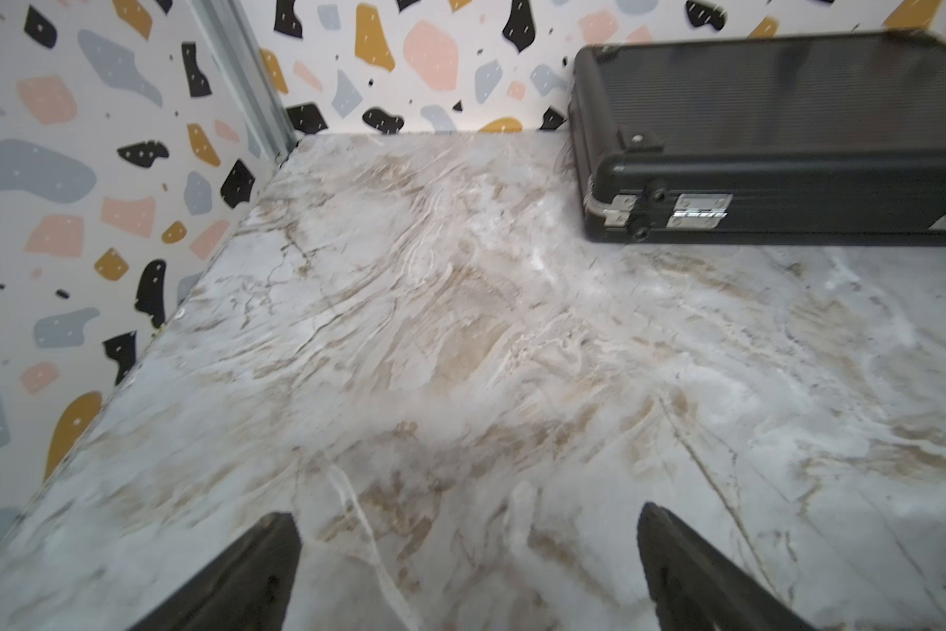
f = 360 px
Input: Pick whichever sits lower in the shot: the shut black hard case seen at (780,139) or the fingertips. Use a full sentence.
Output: The fingertips are lower in the shot.
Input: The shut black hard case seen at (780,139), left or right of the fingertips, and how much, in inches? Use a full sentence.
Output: The lateral offset of the shut black hard case seen at (780,139) from the gripper fingertips is 7.8 in to the right.
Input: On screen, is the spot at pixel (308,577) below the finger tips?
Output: Yes.
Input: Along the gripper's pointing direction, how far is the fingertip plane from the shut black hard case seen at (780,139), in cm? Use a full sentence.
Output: The forward distance from the fingertips along the tool axis to the shut black hard case seen at (780,139) is 19.0 cm.
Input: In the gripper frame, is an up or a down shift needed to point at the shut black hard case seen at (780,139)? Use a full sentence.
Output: In the tool frame, pointing straight at the shut black hard case seen at (780,139) requires the gripper to move up.
